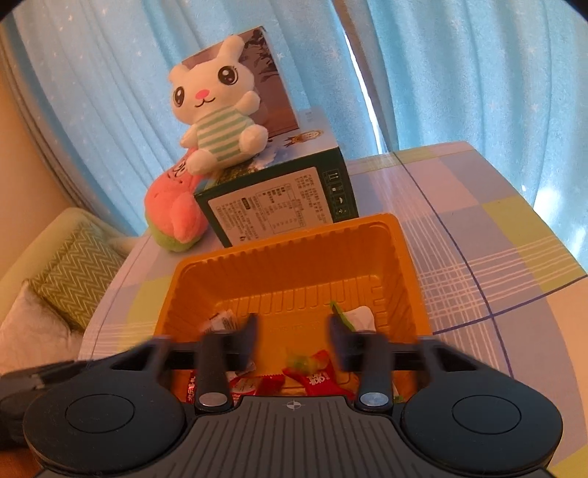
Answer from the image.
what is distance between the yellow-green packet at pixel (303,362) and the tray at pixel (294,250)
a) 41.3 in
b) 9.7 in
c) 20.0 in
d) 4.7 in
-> d) 4.7 in
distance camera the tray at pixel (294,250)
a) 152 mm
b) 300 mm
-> b) 300 mm
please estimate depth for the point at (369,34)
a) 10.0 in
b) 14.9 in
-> b) 14.9 in
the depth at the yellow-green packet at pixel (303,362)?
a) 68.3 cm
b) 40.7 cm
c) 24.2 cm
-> c) 24.2 cm
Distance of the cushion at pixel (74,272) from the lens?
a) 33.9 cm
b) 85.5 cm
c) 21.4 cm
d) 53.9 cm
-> b) 85.5 cm
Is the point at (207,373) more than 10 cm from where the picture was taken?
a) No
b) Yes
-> a) No
